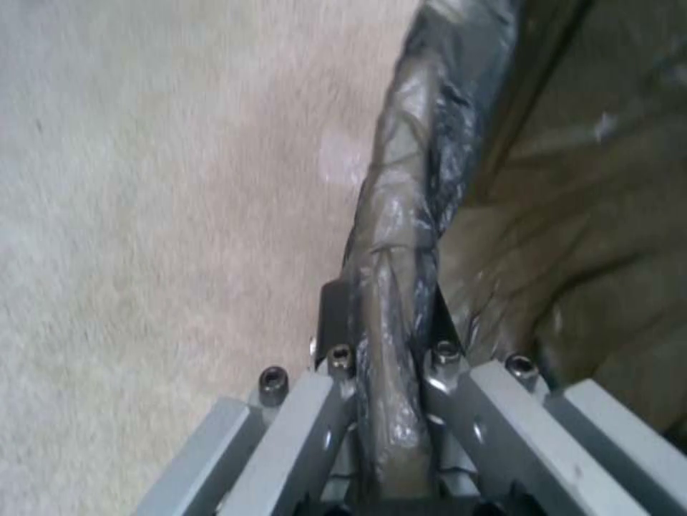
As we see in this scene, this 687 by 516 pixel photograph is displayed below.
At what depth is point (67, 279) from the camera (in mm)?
284

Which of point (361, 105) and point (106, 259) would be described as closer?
point (106, 259)

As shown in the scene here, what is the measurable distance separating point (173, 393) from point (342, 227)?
0.18 m

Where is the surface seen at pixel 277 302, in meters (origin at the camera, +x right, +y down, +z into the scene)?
(-0.055, 0.026, 0.308)

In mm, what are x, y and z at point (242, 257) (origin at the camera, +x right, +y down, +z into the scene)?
(-86, -4, 313)

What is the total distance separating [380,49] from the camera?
40.3 centimetres

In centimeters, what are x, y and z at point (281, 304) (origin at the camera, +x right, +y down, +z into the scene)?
(-5.1, 2.8, 30.8)

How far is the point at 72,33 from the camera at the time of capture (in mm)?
339

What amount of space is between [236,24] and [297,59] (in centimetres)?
7.1

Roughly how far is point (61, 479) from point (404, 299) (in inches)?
11.03

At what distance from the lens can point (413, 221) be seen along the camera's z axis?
0.12 metres

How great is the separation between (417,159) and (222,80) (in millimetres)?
288

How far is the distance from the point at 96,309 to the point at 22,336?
51mm

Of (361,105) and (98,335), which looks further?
(361,105)

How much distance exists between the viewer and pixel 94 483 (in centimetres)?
25.3

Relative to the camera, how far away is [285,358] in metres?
0.30

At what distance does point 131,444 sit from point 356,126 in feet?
0.96

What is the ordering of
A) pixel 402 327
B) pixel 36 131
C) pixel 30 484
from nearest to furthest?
1. pixel 402 327
2. pixel 30 484
3. pixel 36 131

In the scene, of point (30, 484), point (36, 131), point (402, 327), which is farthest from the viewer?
point (36, 131)

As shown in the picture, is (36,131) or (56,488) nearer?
(56,488)

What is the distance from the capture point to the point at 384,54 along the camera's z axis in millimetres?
403

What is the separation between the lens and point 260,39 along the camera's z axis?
1.230ft

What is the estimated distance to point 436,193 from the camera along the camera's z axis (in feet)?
0.45
